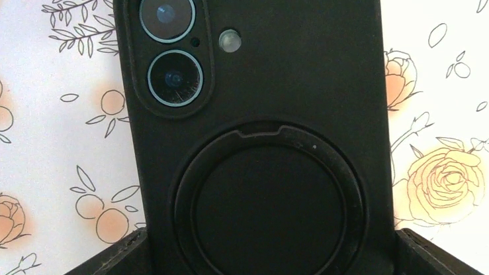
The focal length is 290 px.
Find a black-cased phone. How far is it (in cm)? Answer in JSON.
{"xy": [252, 61], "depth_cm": 7.9}
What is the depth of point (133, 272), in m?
0.069
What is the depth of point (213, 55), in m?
0.078
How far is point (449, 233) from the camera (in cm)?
9.7
